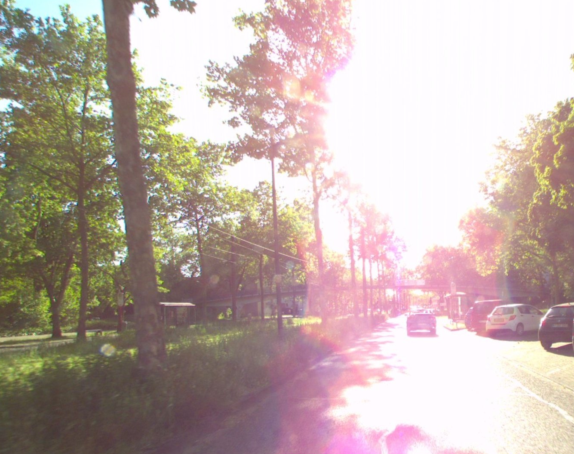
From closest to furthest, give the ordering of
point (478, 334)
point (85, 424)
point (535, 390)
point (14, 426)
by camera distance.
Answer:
1. point (14, 426)
2. point (85, 424)
3. point (535, 390)
4. point (478, 334)

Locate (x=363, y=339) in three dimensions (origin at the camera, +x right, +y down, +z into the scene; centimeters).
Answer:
(379, 542, 2013)

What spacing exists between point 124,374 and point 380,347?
11.8 meters

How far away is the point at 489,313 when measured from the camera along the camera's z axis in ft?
66.4

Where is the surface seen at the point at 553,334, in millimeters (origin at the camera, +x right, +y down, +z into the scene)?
(8341, 3174, 11317)

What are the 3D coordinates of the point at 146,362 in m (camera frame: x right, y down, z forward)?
(-1.87, 1.87, 6.21)

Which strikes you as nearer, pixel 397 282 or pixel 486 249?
pixel 486 249

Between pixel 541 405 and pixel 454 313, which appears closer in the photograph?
pixel 541 405

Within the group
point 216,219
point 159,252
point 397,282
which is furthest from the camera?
point 397,282

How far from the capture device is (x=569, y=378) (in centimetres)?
697

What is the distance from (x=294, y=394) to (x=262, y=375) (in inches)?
40.1

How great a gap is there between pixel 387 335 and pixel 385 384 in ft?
51.7

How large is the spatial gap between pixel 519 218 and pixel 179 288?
6244 centimetres

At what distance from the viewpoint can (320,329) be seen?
1624cm

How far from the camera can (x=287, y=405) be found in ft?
21.4

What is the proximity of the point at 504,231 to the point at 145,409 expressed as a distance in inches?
1543

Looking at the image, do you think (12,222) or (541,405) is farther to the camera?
(12,222)

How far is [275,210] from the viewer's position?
40.5ft

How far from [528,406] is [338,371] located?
509 cm

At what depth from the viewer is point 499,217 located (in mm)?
33295

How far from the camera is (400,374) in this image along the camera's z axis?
888cm

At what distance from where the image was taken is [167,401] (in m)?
5.38

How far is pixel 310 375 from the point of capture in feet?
31.2
